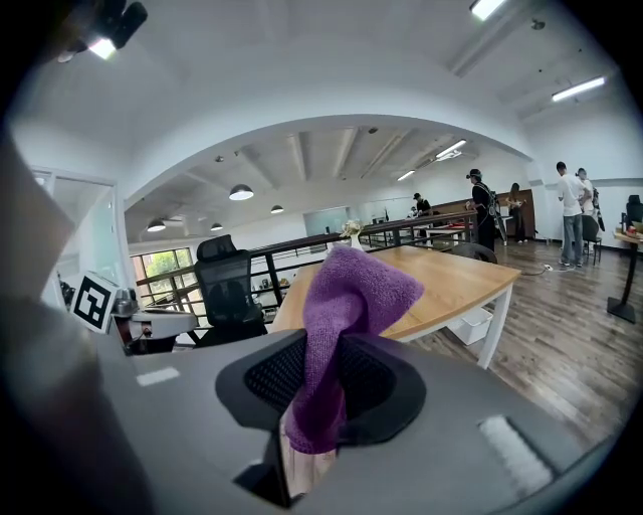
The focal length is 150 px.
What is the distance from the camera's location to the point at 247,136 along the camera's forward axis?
1217 mm

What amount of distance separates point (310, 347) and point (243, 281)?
47.27 inches

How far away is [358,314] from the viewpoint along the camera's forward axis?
0.10m

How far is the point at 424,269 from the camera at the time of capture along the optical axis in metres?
0.69

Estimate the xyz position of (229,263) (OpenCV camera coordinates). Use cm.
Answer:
(-75.2, 7.5, 109.6)

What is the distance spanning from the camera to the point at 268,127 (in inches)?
46.32

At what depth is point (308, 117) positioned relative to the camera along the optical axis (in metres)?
1.17

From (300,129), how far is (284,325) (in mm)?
1763

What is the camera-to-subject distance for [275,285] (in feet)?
4.70

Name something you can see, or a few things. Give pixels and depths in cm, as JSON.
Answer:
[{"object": "purple cloth", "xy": [327, 312], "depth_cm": 9.9}]

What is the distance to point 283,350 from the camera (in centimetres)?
7.1

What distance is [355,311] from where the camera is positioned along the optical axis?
0.10 meters

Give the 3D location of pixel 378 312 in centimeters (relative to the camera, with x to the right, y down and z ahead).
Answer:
(3.7, 4.0, 9.7)

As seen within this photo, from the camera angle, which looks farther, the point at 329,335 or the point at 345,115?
the point at 345,115

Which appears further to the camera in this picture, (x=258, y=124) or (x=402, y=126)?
(x=402, y=126)

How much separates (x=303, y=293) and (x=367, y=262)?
0.66m

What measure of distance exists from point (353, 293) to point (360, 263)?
0.070ft

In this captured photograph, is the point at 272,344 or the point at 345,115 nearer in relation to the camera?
the point at 272,344
